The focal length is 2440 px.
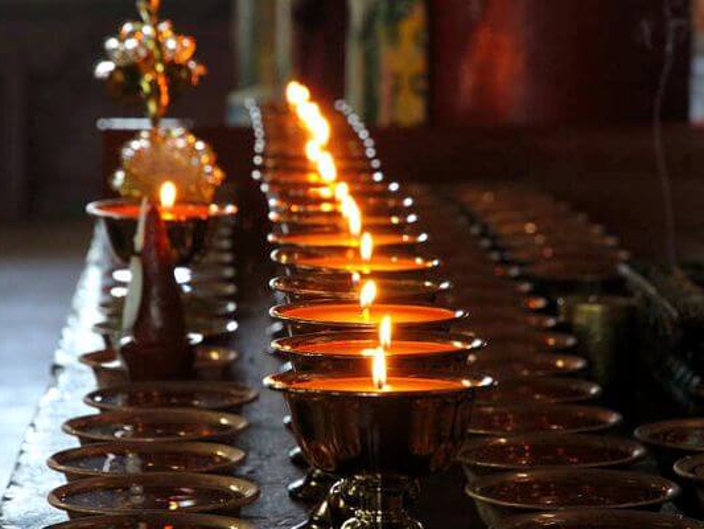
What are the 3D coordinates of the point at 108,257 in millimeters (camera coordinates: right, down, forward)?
(-587, -18, 5890)

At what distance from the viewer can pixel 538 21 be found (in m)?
8.54

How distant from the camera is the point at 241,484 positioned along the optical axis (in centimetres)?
256

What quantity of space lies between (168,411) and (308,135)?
2.98m

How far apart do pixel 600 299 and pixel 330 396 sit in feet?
6.92

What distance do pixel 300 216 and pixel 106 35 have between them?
19044 millimetres

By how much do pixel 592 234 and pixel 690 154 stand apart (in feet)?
7.63

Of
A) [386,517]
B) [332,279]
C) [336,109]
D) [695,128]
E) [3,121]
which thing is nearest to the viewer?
[386,517]

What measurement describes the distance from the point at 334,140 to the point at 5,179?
1661 cm

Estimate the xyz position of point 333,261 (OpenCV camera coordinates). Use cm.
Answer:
(-2, 0, 319)

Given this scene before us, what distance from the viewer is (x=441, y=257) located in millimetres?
5067

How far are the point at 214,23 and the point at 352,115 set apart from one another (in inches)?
564

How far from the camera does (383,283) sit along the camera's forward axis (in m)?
2.82

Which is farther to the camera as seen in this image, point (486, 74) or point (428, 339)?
point (486, 74)

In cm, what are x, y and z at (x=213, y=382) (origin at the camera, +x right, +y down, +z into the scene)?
(-19, 16, 337)

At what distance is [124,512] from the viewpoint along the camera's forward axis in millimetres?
2374

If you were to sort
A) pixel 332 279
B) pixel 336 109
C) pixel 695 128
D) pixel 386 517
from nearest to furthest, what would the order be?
pixel 386 517, pixel 332 279, pixel 695 128, pixel 336 109

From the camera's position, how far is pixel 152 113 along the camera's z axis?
232 inches

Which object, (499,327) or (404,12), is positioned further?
(404,12)

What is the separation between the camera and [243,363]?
4042 millimetres

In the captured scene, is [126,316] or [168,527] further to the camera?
[126,316]

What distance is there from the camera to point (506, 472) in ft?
8.48

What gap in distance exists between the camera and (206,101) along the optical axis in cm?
2241
